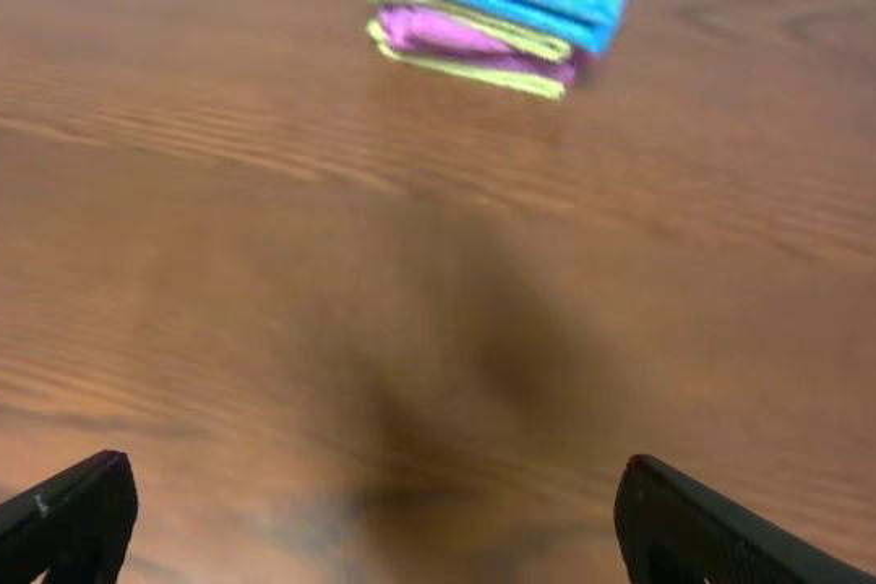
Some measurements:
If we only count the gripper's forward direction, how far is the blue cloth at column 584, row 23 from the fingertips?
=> around 0.343 m
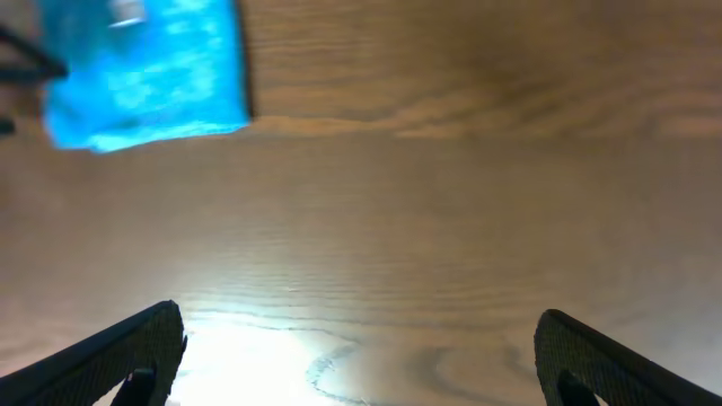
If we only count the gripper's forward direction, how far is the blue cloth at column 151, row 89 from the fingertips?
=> around 0.251 m
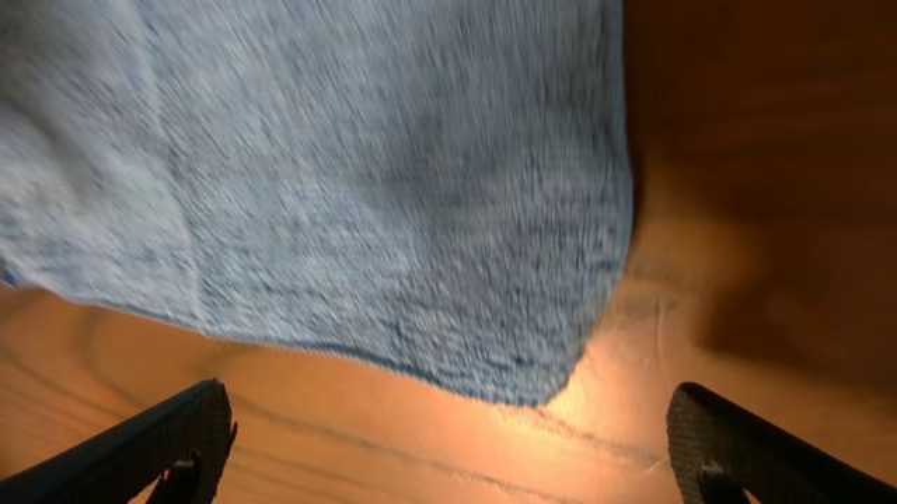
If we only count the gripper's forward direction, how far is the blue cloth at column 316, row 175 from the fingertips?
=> around 0.061 m
